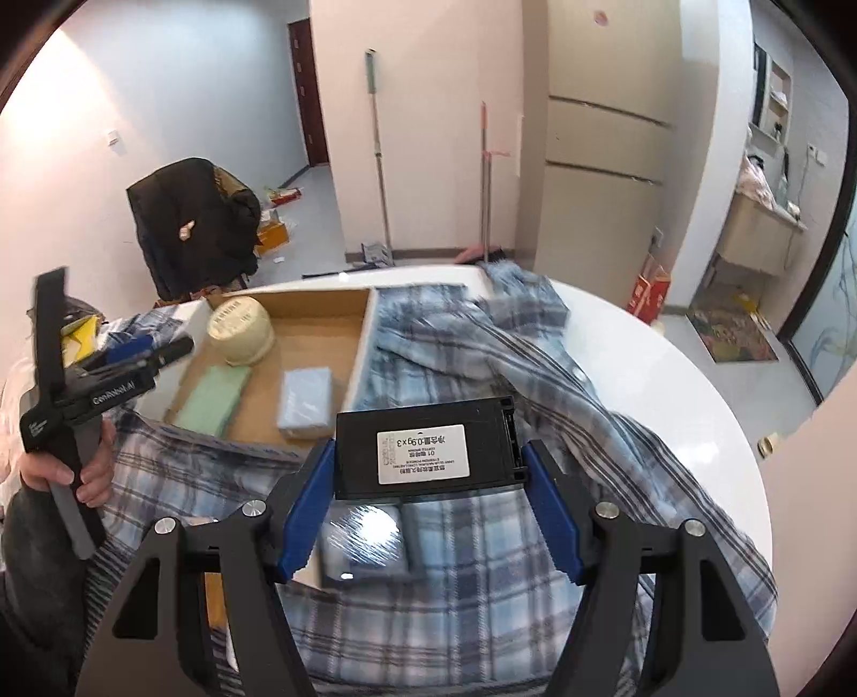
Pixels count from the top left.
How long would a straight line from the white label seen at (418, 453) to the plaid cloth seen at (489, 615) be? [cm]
15.8 centimetres
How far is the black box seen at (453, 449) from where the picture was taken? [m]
0.111 metres
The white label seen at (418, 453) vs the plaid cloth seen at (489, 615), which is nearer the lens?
the white label
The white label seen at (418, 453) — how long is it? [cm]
3.1 centimetres
